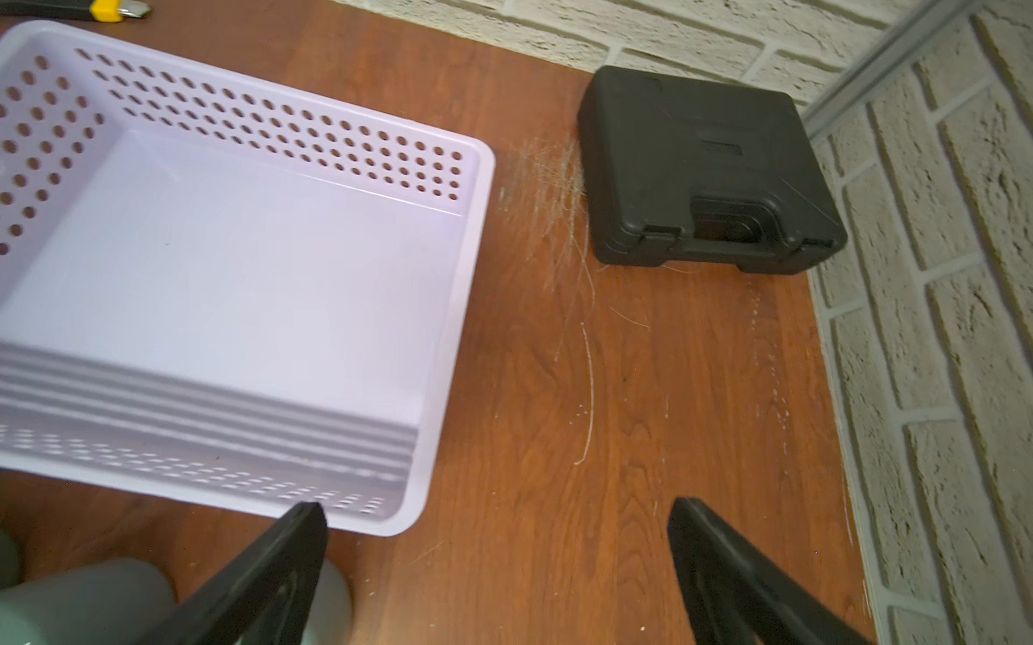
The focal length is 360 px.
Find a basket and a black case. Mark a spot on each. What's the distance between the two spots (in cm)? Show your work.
Basket: at (242, 227), depth ≈ 30.5 cm
Black case: at (705, 182), depth ≈ 33.0 cm
Offset in the image plane ≈ 40.6 cm
Depth offset = 33.0 - 30.5 = 2.5 cm
Straight-line distance = √(offset in the image plane² + depth offset²) = √(40.6² + 2.5²) = 40.7 cm
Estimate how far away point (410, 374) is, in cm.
28.8
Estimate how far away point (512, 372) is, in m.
0.305
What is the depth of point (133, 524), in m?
0.233
